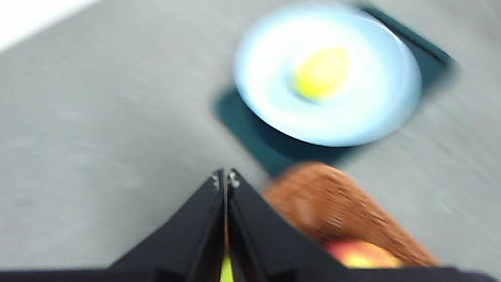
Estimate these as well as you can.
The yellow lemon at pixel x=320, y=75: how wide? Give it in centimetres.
6.8

